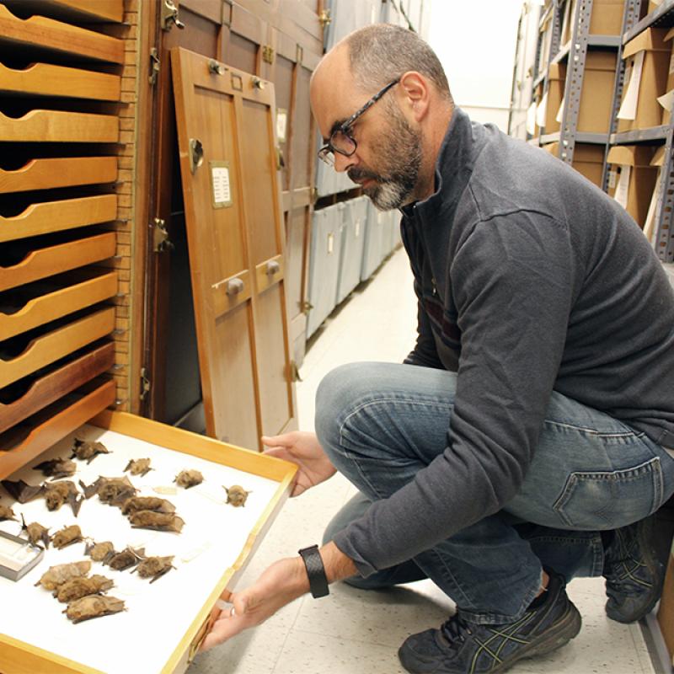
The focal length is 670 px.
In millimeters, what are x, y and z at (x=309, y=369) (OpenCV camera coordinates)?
(-126, 149, 3094)

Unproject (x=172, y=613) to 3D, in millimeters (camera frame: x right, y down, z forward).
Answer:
(-247, 415, 1010)

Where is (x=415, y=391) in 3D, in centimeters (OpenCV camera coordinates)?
(14, 10, 120)

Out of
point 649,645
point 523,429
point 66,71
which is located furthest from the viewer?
point 649,645

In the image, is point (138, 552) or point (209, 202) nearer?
point (138, 552)

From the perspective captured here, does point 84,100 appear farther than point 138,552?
Yes

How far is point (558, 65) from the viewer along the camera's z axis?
4027 millimetres

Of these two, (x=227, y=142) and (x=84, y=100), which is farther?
(x=227, y=142)

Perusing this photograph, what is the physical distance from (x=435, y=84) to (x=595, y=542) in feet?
3.13

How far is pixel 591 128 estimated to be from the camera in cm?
331

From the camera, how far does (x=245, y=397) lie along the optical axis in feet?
5.87

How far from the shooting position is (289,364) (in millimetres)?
2191

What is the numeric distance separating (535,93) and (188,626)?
17.4ft

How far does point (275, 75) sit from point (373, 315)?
89.1 inches

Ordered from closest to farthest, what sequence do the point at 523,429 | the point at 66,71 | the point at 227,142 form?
1. the point at 523,429
2. the point at 66,71
3. the point at 227,142

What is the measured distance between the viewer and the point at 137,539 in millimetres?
1182

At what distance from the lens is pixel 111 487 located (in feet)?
4.17

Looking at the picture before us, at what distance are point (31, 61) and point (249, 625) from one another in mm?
1202

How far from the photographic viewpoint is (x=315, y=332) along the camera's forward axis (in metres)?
3.72

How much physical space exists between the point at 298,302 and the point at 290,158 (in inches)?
27.5

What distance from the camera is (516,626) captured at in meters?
1.27

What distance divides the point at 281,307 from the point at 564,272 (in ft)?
4.15

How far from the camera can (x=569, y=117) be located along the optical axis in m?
3.29
